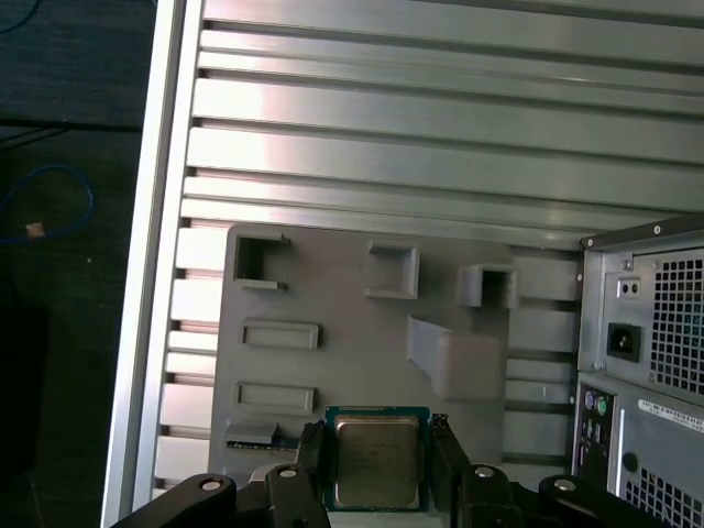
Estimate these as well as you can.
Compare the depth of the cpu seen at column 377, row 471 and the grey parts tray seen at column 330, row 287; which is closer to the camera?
The cpu
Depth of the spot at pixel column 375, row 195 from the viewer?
0.340m
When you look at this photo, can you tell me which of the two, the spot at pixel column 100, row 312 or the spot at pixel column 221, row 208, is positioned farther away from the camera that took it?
The spot at pixel column 100, row 312
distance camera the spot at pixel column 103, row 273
1.172m
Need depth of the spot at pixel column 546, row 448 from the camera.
0.332m
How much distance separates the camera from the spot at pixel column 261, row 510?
0.101m
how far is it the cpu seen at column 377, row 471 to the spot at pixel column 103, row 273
1.231m
